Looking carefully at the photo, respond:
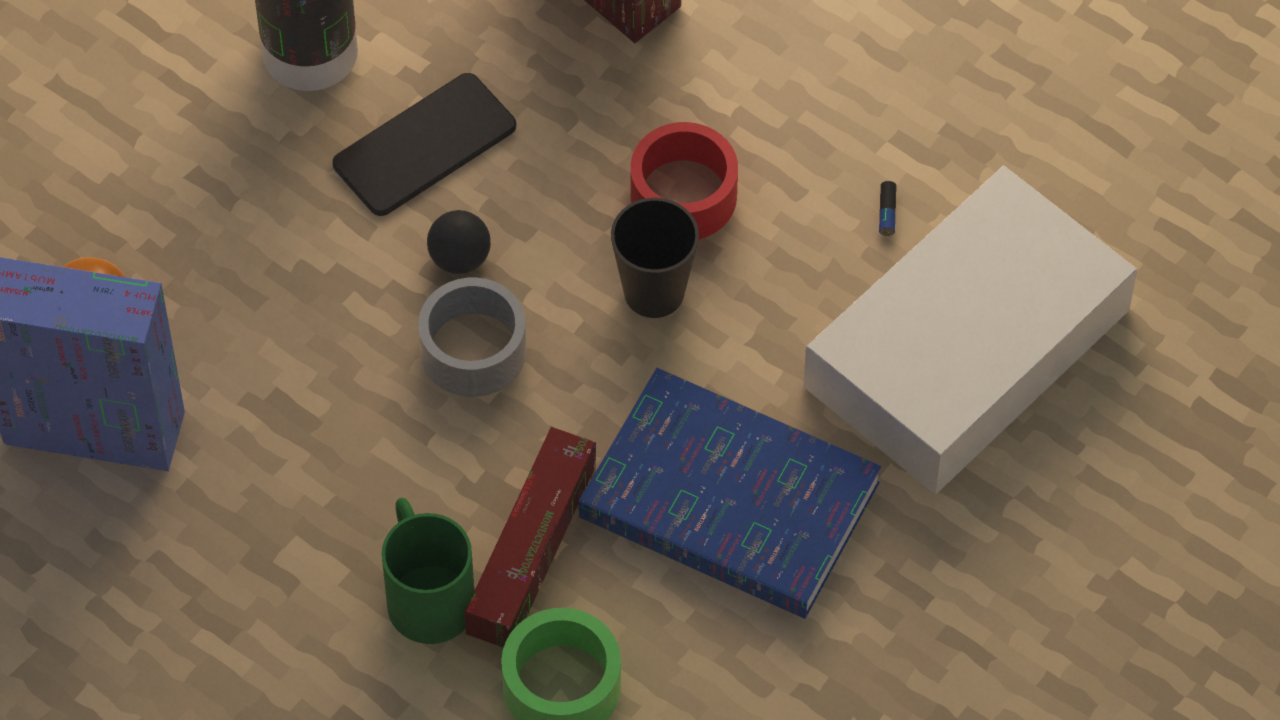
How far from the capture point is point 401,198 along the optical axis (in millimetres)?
3857

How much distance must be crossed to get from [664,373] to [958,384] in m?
0.258

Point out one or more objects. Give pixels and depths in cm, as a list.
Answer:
- box (87, 365): 358.5 cm

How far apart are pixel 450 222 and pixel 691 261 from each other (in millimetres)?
220

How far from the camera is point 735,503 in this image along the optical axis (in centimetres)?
367.7

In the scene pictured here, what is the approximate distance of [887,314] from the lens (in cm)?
372.3

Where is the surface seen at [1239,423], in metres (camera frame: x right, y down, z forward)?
(0.524, 0.055, 3.751)

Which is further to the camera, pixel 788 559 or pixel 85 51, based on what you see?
pixel 85 51

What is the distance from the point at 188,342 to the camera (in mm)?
3791

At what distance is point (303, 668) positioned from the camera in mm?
3630

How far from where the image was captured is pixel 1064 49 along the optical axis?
12.957ft

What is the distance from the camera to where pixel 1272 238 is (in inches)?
151.46

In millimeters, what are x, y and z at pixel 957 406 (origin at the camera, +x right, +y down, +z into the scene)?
(272, 40, 3677)

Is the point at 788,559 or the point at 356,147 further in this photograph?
the point at 356,147

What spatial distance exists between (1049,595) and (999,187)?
1.231 feet

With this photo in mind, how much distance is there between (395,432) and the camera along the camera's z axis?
3.745 metres

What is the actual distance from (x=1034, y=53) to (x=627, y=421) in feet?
1.810
